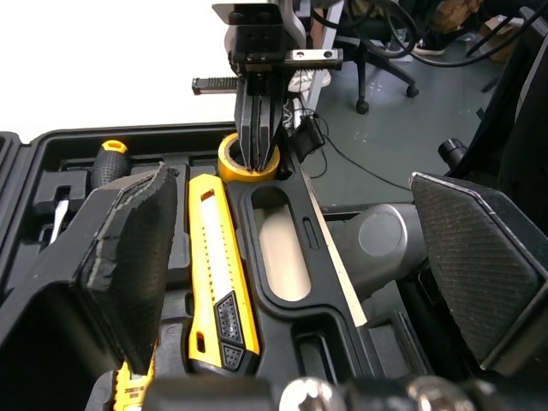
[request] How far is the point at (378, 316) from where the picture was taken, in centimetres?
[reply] It's 18.1 centimetres away.
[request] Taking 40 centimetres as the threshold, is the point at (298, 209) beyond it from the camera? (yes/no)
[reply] No
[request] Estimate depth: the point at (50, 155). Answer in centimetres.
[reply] It's about 24.9 centimetres away.
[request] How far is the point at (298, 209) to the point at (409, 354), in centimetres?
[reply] Estimated: 11.7 centimetres.
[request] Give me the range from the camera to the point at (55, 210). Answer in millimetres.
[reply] The camera is 221 millimetres from the point at (55, 210).
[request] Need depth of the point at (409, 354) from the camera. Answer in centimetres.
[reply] Depth: 16.0 centimetres.
